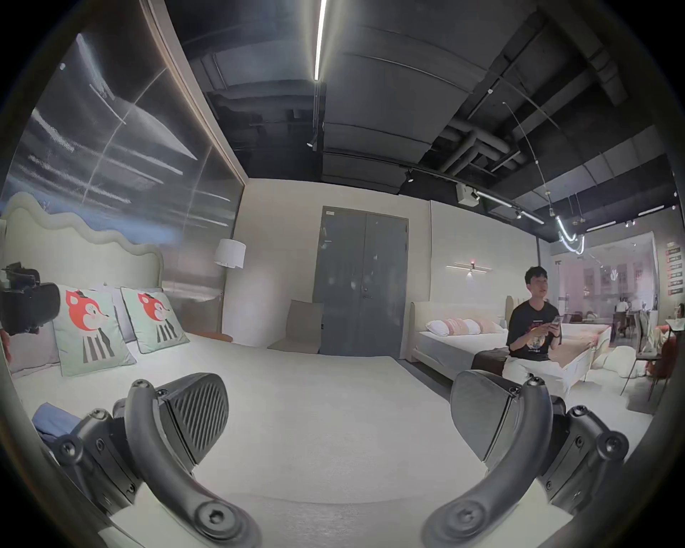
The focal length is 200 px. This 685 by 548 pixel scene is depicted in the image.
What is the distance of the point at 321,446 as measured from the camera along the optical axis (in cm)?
42.3

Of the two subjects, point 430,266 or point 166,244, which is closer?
point 166,244

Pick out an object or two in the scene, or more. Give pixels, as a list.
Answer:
- bunched blue cloth (52,415)
- person (534,333)

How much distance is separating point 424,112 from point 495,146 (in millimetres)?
2013

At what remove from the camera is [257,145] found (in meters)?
3.12

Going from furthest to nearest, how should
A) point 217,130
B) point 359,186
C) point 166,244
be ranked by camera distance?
point 359,186 → point 217,130 → point 166,244

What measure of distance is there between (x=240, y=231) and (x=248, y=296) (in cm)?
103.7

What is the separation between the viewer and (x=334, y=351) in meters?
2.89

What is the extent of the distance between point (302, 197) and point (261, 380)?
288.0 cm

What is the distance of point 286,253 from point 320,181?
1329 mm

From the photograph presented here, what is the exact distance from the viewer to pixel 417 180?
132.54 inches

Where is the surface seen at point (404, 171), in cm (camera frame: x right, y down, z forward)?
(90.0, -150.6, 260.6)

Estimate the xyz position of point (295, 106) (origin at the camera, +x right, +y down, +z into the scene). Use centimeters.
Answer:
(-68.0, -242.2, 220.5)

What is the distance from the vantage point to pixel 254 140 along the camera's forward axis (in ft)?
10.30

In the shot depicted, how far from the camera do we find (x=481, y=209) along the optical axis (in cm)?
353.0

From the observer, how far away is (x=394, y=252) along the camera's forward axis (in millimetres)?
3157

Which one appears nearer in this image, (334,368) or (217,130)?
(334,368)

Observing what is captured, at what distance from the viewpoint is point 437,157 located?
317.6 centimetres
